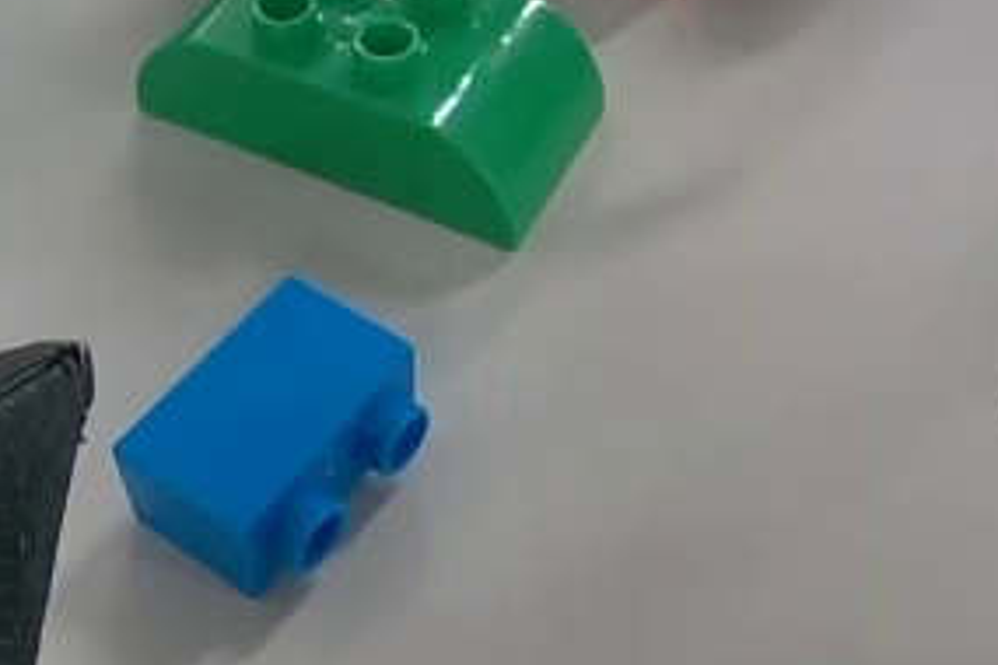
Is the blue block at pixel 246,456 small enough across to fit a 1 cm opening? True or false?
false
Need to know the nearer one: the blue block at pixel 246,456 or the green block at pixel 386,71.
the blue block
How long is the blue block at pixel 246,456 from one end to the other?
3.4 cm
